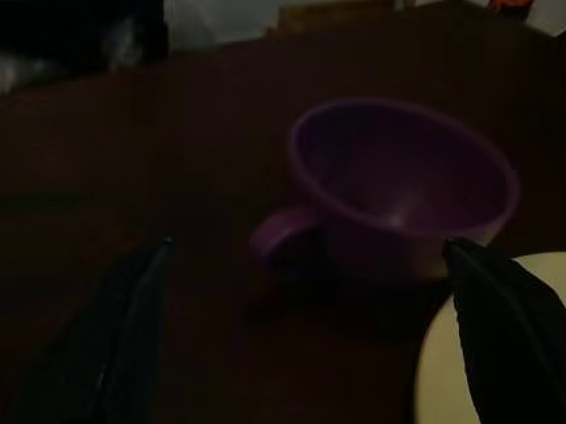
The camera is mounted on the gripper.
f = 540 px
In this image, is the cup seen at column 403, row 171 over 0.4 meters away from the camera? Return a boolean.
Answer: false
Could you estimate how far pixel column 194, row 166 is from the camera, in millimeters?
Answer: about 309 millimeters
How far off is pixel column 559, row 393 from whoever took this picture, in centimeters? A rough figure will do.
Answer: about 7 centimeters
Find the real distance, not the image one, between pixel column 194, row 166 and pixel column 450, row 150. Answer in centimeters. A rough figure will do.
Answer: about 14 centimeters
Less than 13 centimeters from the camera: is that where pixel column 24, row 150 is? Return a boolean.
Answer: false
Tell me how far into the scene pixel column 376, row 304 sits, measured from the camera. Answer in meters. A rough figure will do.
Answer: about 0.24 meters
